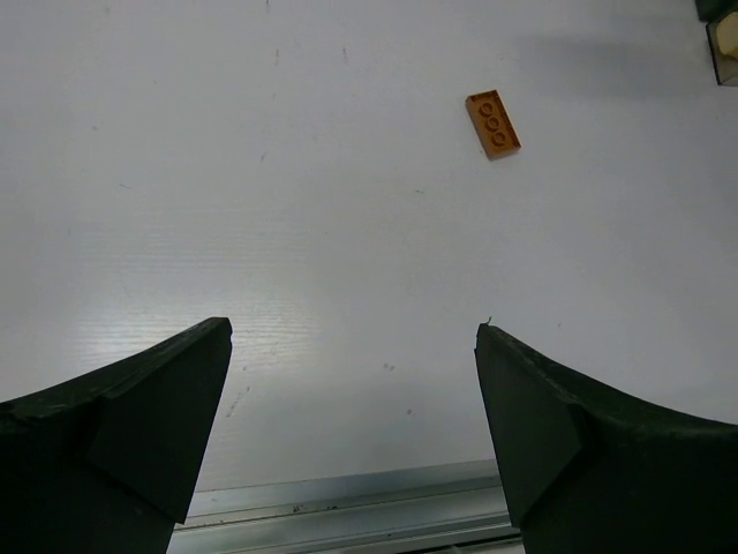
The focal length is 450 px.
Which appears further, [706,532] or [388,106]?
[388,106]

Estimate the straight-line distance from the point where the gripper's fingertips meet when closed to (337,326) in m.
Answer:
0.231

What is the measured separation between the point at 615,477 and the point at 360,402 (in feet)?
1.036

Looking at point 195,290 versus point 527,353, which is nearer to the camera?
point 527,353

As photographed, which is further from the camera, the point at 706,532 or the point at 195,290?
the point at 195,290

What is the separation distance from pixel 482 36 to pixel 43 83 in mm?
408

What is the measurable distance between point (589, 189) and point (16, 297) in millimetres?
509

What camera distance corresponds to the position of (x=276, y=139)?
0.401 m

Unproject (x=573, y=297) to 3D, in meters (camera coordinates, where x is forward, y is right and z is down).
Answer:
(0.420, 0.191, 0.015)

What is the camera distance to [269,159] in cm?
39.6

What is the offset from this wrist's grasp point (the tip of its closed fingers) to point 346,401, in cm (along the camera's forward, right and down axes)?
(21.9, -1.2, 8.1)

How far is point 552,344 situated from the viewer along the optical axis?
40.8 centimetres

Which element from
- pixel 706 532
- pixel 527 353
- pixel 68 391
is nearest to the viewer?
pixel 706 532

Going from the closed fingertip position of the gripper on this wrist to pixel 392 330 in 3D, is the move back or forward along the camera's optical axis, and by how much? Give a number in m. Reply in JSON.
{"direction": "forward", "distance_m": 0.236}

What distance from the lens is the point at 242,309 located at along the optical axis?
1.207 ft

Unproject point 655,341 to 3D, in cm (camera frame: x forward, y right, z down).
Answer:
(42.6, 27.2, 5.7)

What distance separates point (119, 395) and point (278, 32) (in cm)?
42.4

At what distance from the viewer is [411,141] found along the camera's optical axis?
0.423 meters

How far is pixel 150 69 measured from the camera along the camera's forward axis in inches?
15.51

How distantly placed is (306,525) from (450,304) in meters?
0.214

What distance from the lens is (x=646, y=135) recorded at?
0.471 metres

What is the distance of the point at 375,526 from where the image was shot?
0.361 metres

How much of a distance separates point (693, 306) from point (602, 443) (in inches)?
18.43

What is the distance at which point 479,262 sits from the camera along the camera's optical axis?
41.1cm

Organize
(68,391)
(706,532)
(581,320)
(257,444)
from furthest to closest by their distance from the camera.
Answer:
1. (581,320)
2. (257,444)
3. (68,391)
4. (706,532)

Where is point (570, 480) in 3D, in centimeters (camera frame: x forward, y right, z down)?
(7.9, 3.6, 3.5)

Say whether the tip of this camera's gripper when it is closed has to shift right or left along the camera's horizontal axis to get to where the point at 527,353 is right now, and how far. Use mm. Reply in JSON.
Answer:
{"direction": "right", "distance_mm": 45}
